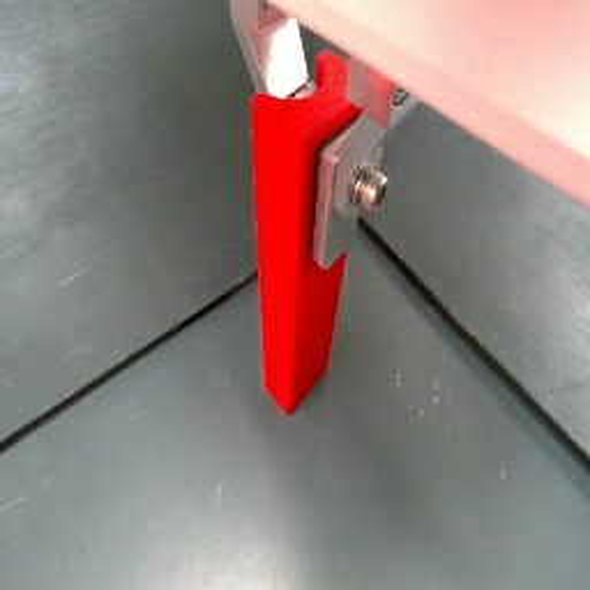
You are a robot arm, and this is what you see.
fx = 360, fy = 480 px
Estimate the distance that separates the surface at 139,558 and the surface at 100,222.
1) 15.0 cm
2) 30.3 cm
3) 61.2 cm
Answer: 1
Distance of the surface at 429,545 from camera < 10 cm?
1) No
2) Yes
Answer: 1
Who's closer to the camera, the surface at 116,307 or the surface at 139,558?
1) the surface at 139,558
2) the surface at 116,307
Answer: 1
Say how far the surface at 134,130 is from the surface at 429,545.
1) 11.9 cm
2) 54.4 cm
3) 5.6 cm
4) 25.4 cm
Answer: 4
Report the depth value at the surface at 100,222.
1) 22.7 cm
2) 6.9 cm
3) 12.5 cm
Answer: 1
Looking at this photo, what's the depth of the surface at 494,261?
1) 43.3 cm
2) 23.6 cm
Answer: 2
